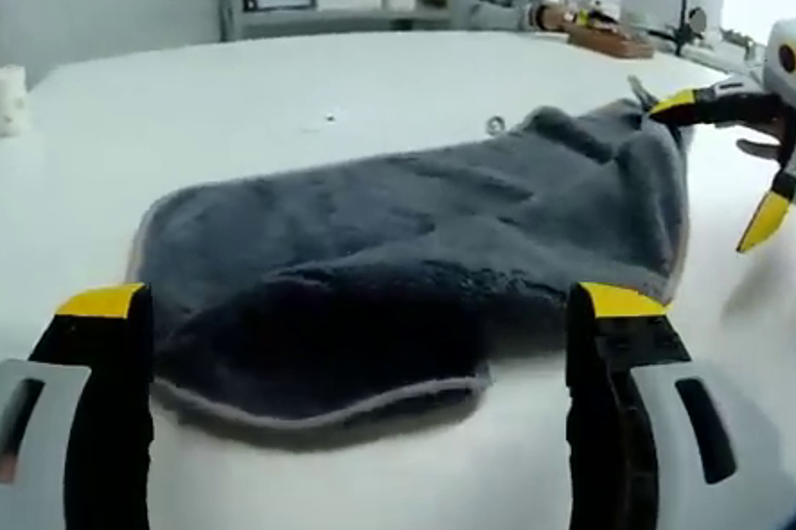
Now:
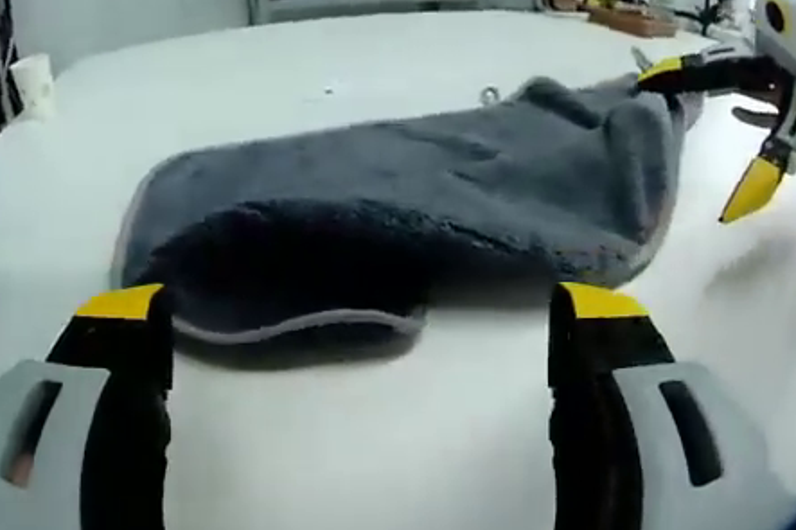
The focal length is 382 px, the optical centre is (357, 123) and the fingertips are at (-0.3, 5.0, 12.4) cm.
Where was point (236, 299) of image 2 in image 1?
[295, 377]
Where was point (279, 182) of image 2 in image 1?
[303, 228]
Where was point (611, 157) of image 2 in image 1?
[629, 192]
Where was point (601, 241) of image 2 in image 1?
[631, 276]
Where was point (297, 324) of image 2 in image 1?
[374, 404]
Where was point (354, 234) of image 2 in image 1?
[425, 298]
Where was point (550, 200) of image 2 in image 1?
[575, 239]
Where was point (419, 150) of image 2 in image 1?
[435, 186]
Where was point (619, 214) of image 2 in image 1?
[642, 249]
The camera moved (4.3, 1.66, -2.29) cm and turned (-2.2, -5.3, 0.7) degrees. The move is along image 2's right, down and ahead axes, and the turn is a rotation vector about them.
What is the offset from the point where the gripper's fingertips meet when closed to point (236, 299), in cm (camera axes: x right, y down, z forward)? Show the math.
Match in image 1: (295, 377)
Lens distortion: significant, but it mostly cancels in the depth
With the camera's turn undone = (295, 377) rotated by (2.2, 5.3, -0.7) degrees = (335, 354)
Parallax in x = 335 − 236 = 99 px
Pixels from centre = 335 − 357 = -22 px
Depth = (focal length × move right − pixels from centre × move ahead) / parallax = (382 × 4.3 − (-22) × (-2.29)) / 99 = (1642.6 − 50.38) / 99 = 1592.22 / 99 = 16.1 cm
Right of the camera ≈ -5.8 cm
Down from the camera ≈ 8.4 cm
From the fingertips = (right, down, depth) − fingertips = (-5.8, 8.4, 16.1) − (-0.3, 5.0, 12.4) = (-5.5, 3.4, 3.7) cm
Between the fingers? no
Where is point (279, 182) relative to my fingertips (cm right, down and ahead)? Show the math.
Match in image 1: (303, 228)
Lens distortion: small
With the camera's turn undone = (303, 228) rotated by (2.2, 5.3, -0.7) degrees = (340, 212)
Parallax in x = 340 − 279 = 61 px
Pixels from centre = 340 − 357 = -17 px
Depth = (focal length × move right − pixels from centre × move ahead) / parallax = (382 × 4.3 − (-17) × (-2.29)) / 61 = (1642.6 − 38.93) / 61 = 1603.67 / 61 = 26.3 cm
Right of the camera ≈ -5.5 cm
Down from the camera ≈ 4.2 cm
From the fingertips = (right, down, depth) − fingertips = (-5.5, 4.2, 26.3) − (-0.3, 5.0, 12.4) = (-5.2, -0.8, 13.9) cm
Between the fingers? no
